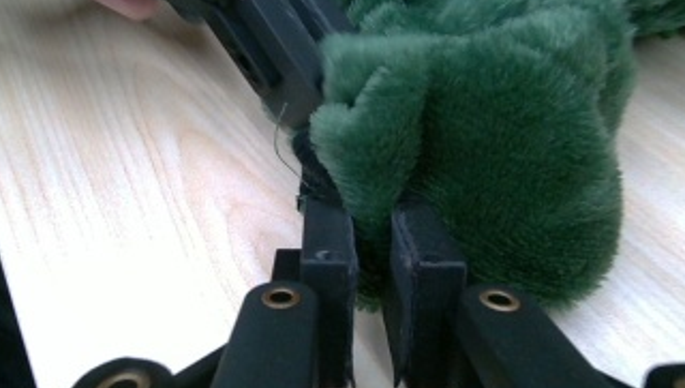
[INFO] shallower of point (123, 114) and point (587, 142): Point (587, 142).
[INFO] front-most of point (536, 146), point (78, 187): Point (536, 146).
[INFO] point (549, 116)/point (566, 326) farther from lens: Point (566, 326).
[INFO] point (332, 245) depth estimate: 7.7 centimetres.
